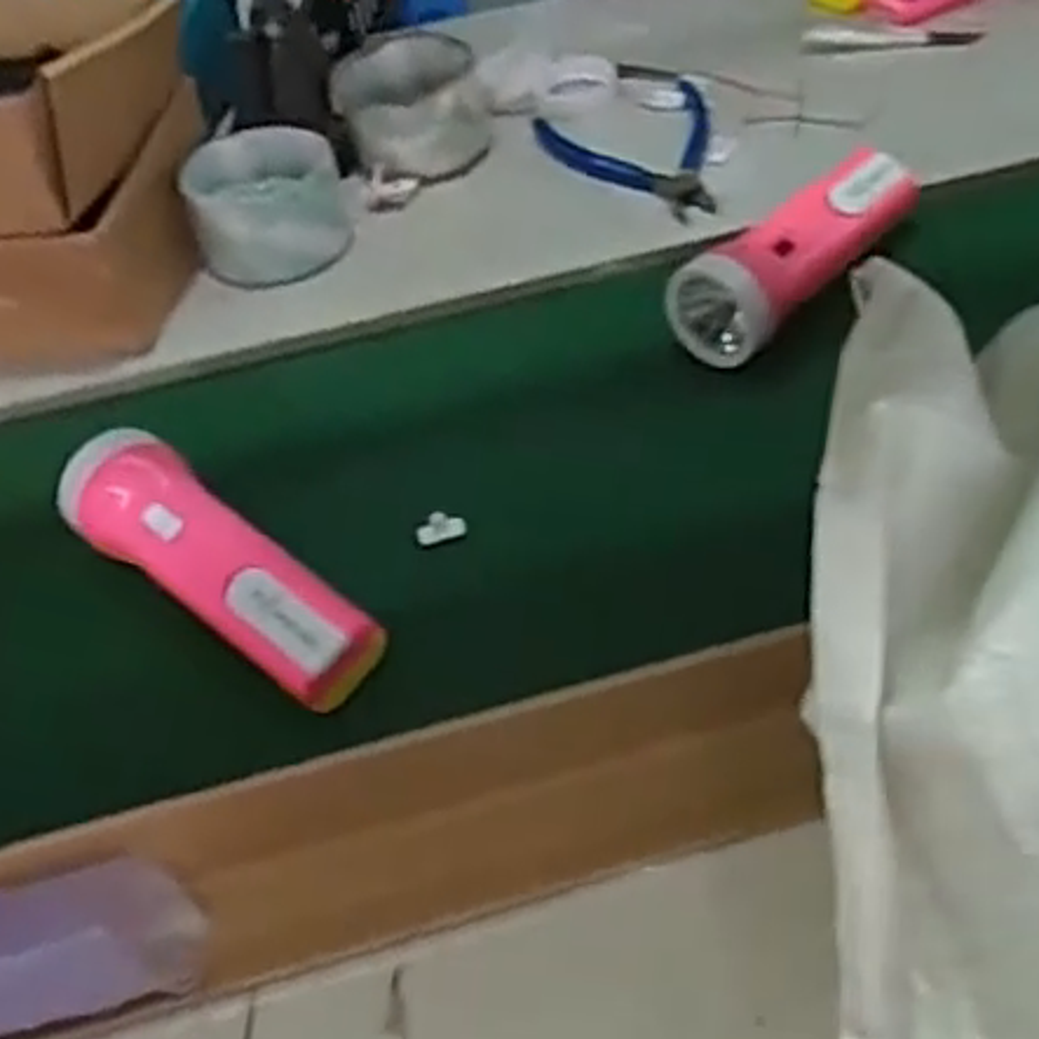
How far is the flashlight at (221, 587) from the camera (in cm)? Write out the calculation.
Edge pixels: (75, 451), (356, 690)
Physical size across the line of sight ≈ 15.3 cm
Size in pixels = √((356 - 75)² + (690 - 451)²) = 369 px
Focal length ≈ 1380 px
Distance from the camera = focal length · physical size / size in pixels = 1380 · 15.3 / 369 = 57.2 cm
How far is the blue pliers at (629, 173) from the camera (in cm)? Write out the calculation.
Edge pixels: (533, 133), (710, 133)
Physical size across the line of sight ≈ 10.5 cm
Size in pixels = 710 - 533 = 177 px
Distance from the camera = focal length · physical size / size in pixels = 1380 · 10.5 / 177 = 81.9 cm
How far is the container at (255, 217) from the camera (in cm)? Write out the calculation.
Edge pixels: (185, 207), (352, 207)
Physical size across the line of sight ≈ 9.1 cm
Size in pixels = 352 - 185 = 167 px
Distance from the camera = focal length · physical size / size in pixels = 1380 · 9.1 / 167 = 75.2 cm
